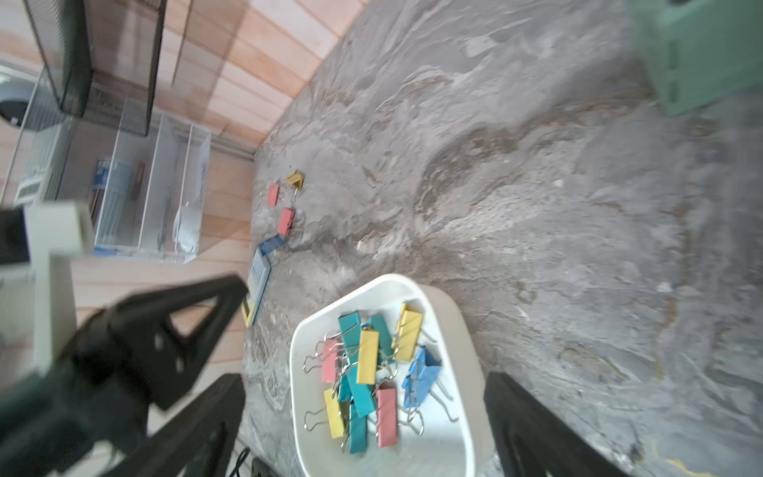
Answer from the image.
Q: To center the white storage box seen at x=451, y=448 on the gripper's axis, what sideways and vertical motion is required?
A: Move the gripper 7.8cm to the right and 18.6cm down.
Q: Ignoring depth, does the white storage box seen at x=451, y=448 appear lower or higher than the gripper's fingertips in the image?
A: In the image, the white storage box seen at x=451, y=448 appears lower than the gripper's fingertips.
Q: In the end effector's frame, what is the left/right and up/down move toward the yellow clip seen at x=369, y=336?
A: To center the yellow clip seen at x=369, y=336 on the tool axis, the gripper moves 0.2cm to the right and 13.9cm down.
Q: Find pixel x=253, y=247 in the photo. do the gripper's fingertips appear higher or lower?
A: The gripper's fingertips are lower in the photo.
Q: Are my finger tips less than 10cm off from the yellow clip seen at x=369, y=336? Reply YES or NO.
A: NO
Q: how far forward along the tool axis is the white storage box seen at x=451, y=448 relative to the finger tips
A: 7.6cm or so.
